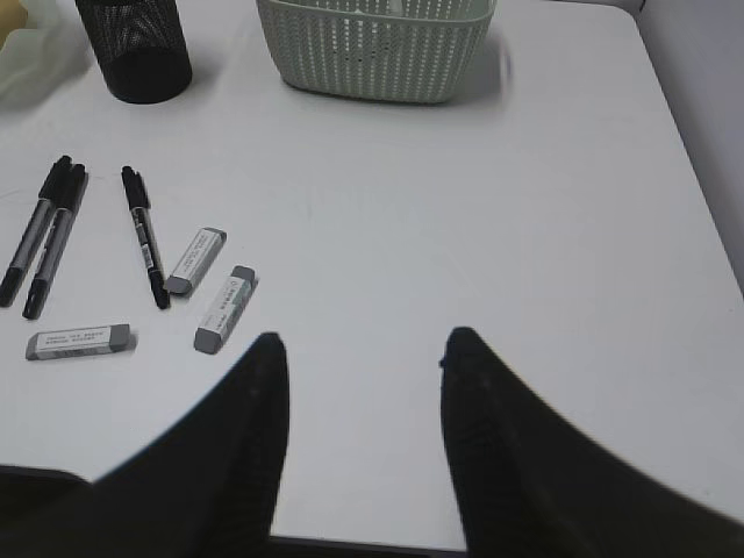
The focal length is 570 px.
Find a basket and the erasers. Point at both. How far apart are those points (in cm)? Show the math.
Basket: at (379, 40), depth ≈ 45.1 cm
Erasers: at (224, 308), depth ≈ 36.4 cm
Offset in the image plane ≈ 22.7 cm
Depth offset = 45.1 - 36.4 = 8.7 cm
Straight-line distance = √(offset in the image plane² + depth offset²) = √(22.7² + 8.7²) = 24.3 cm
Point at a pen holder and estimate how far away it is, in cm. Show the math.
Pixel: (134, 48)
Opposite edges: (96, 56), (183, 35)
Span in the image = √((183 - 96)² + (56 - 35)²) = 89 px
True span ≈ 7.2 cm
Distance from the camera = focal length · true span / span in the image = 570 · 7.2 / 89 = 46.1 cm
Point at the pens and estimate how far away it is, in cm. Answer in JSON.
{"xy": [145, 240], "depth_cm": 39.8}
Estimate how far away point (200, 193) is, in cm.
43.6
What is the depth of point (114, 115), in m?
0.484
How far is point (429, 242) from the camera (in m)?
0.416
